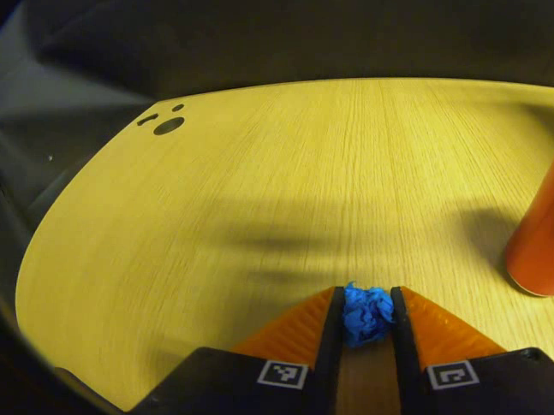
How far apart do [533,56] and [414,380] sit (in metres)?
0.496

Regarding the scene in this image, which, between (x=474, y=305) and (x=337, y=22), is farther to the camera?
(x=337, y=22)

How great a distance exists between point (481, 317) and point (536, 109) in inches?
13.74

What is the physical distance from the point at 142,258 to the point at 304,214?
0.143 meters

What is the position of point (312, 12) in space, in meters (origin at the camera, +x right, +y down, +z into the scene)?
(0.022, -0.285, 0.274)

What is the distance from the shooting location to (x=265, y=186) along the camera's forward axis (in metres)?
0.234

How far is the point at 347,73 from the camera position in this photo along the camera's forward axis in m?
0.355

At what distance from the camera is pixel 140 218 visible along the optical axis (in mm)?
244

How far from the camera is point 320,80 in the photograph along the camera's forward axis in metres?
0.380

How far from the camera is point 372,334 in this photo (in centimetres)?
11.6

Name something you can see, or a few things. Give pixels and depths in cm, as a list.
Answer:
- counter (301, 177): 23.1 cm
- crumpled paper (367, 315): 12.0 cm

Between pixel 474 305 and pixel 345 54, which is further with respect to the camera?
pixel 345 54

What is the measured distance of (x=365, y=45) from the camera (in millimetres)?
303

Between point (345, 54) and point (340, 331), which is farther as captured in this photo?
point (345, 54)

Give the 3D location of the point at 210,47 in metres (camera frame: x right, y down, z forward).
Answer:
(-0.125, -0.263, 0.348)

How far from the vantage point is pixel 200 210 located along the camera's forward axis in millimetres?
232

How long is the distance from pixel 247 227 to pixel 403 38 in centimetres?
33.6

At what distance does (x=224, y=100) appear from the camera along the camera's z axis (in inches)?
16.19
